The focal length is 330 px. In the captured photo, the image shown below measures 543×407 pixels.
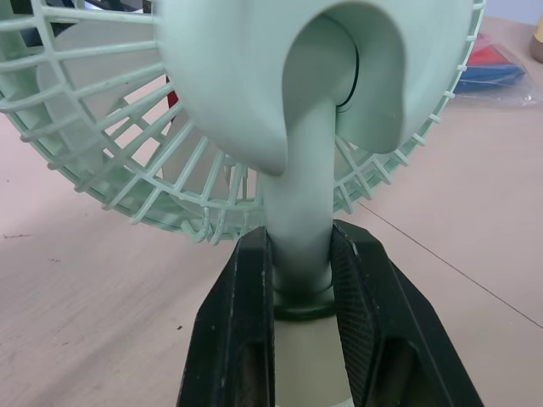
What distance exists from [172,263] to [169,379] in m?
0.082

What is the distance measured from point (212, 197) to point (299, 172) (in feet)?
0.105

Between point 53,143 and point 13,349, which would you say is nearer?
point 53,143

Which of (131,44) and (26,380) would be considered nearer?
(131,44)

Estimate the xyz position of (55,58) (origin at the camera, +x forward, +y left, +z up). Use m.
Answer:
(0.065, 0.043, 0.029)

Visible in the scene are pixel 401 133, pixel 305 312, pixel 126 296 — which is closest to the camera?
pixel 401 133

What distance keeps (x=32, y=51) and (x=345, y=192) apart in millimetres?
86

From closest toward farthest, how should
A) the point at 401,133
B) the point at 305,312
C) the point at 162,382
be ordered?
the point at 401,133, the point at 305,312, the point at 162,382

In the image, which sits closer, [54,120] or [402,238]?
[54,120]

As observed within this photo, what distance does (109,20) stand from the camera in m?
0.066

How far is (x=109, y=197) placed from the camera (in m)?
0.085

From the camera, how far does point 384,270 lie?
0.224ft

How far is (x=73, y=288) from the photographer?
0.803 feet

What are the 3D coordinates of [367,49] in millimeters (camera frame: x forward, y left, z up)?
(62, -18, 29)

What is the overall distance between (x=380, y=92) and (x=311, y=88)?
0.013 meters

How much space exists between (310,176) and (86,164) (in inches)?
2.11

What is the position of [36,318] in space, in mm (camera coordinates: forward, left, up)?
(232, 166, -80)

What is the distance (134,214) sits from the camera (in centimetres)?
8.9

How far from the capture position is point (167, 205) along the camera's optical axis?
9.5 cm

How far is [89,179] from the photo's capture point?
0.080m

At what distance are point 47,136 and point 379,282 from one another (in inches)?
3.14

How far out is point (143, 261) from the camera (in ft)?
0.832

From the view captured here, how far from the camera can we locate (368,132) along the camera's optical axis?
2.69 inches
